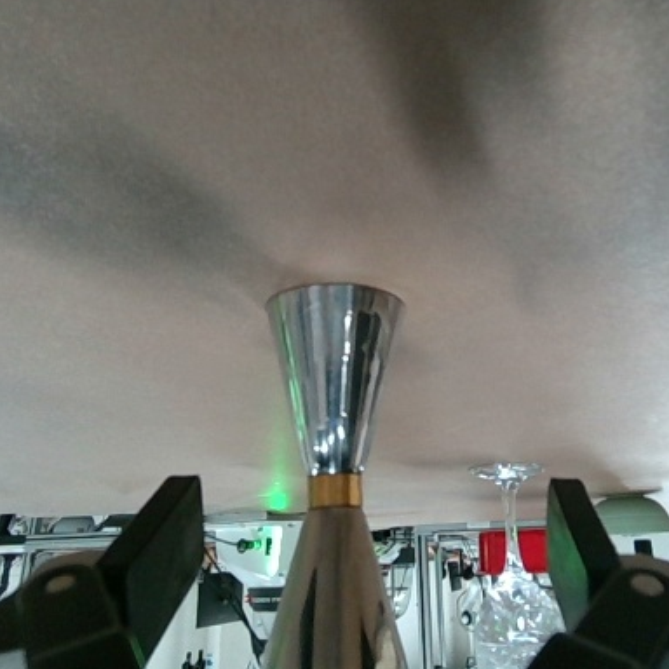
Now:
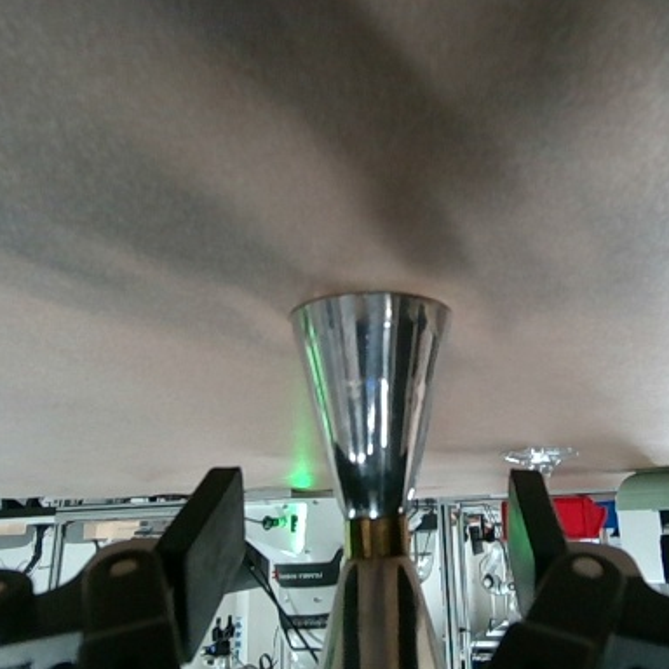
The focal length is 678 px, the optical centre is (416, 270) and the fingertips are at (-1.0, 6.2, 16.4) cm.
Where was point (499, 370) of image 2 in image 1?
[456, 370]
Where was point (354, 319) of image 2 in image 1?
[320, 306]
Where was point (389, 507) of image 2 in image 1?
[346, 466]
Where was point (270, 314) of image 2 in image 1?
[248, 304]
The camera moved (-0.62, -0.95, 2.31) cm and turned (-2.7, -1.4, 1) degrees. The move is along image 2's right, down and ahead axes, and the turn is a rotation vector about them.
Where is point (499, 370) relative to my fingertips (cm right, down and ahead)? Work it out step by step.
Match in image 1: (456, 370)
Lens distortion: small
Without the rotation = (456, 370) rotated by (2.7, 1.4, -1) degrees = (474, 337)
Parallax in y = 337 - 370 = -33 px
Pixels from centre = 337 - 270 = 67 px
Depth = (focal length * move down - pixels from centre * move ahead) / parallax = (678 * (-0.95) - 67 * 2.31) / (-33) = (-644.1 - 154.77) / (-33) = -798.87 / (-33) = 24.2 cm
Right of the camera = (x - centre x) * depth / focal length = (499 - 416) * 24.2 / 678 = 3.0 cm
Down from the camera = (y - centre y) * depth / focal length = (370 - 270) * 24.2 / 678 = 3.6 cm
From the fingertips = (right, down, depth) - fingertips = (3.0, 3.6, 24.2) - (-1.0, 6.2, 16.4) = (4.0, -2.6, 7.8) cm
Would the fingertips close on that exact spot? no
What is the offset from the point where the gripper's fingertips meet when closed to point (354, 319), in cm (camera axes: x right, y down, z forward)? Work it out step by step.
Match in image 1: (320, 306)
Lens distortion: small
Without the rotation = (320, 306) rotated by (2.7, 1.4, -1) degrees = (337, 275)
Parallax in y = 275 - 319 = -44 px
Pixels from centre = 275 - 270 = 5 px
Depth = (focal length * move down - pixels from centre * move ahead) / parallax = (678 * (-0.95) - 5 * 2.31) / (-44) = (-644.1 - 11.55) / (-44) = -655.65 / (-44) = 14.9 cm
Right of the camera = (x - centre x) * depth / focal length = (354 - 416) * 14.9 / 678 = -1.4 cm
Down from the camera = (y - centre y) * depth / focal length = (319 - 270) * 14.9 / 678 = 1.1 cm
From the fingertips = (right, down, depth) - fingertips = (-1.4, 1.1, 14.9) - (-1.0, 6.2, 16.4) = (-0.4, -5.1, -1.5) cm
Would the fingertips close on that exact spot? no
